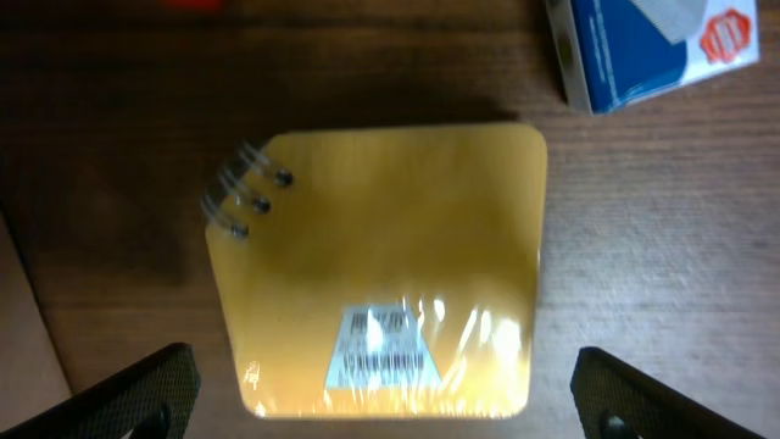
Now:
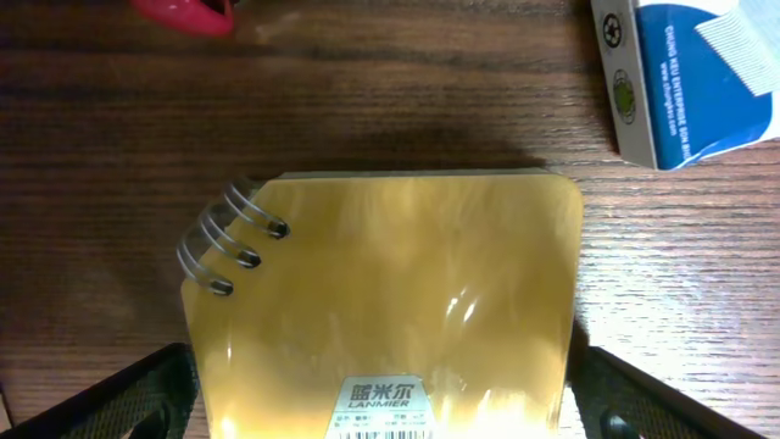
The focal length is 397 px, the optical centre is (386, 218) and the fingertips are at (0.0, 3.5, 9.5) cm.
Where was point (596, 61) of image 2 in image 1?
[543, 20]
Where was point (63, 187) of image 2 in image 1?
[89, 149]
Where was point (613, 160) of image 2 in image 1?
[563, 110]
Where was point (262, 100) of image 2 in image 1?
[252, 67]
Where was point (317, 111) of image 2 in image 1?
[301, 74]
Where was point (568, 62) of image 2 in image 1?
[518, 22]
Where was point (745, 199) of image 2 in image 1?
[684, 143]
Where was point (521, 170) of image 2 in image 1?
[490, 122]
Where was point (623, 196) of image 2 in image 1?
[575, 143]
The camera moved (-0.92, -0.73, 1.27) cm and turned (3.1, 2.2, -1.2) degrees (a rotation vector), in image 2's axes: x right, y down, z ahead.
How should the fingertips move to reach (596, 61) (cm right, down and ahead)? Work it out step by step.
Same point in image 1: (543, 20)
Lens distortion: small
Without the rotation = (543, 20) rotated by (-3.1, -2.2, 1.2) degrees = (526, 52)
Shift in x = 526 - 596 = -70 px
Pixels from centre = 526 - 386 = 140 px
Depth = (focal length · move right - pixels from centre · move ahead) / shift = (397 · (-0.92) - 140 · 1.27) / (-70) = (-365.24 - 177.8) / (-70) = -543.04 / (-70) = 7.8 cm
Right of the camera = (x - centre x) · depth / focal length = (596 - 386) · 7.8 / 397 = 4.1 cm
Down from the camera = (y - centre y) · depth / focal length = (61 - 218) · 7.8 / 397 = -3.1 cm
Offset = (right, down, depth) - fingertips = (4.1, -3.1, 7.8) - (0.0, 3.5, 9.5) = (4.1, -6.6, -1.7) cm
Between the fingers? no
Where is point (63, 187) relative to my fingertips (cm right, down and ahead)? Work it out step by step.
Same point in image 1: (89, 149)
Lens distortion: small
Without the rotation = (89, 149) rotated by (-3.1, -2.2, 1.2) degrees = (69, 163)
Shift in y = 163 - 187 = -24 px
Pixels from centre = 163 - 218 = -55 px
Depth = (focal length · move down - pixels from centre · move ahead) / shift = (397 · (-0.73) - (-55) · 1.27) / (-24) = (-289.81 - (-69.85)) / (-24) = -219.96 / (-24) = 9.2 cm
Right of the camera = (x - centre x) · depth / focal length = (63 - 386) · 9.2 / 397 = -7.5 cm
Down from the camera = (y - centre y) · depth / focal length = (187 - 218) · 9.2 / 397 = -0.7 cm
Offset = (right, down, depth) - fingertips = (-7.5, -0.7, 9.2) - (0.0, 3.5, 9.5) = (-7.5, -4.2, -0.3) cm
Between the fingers? no
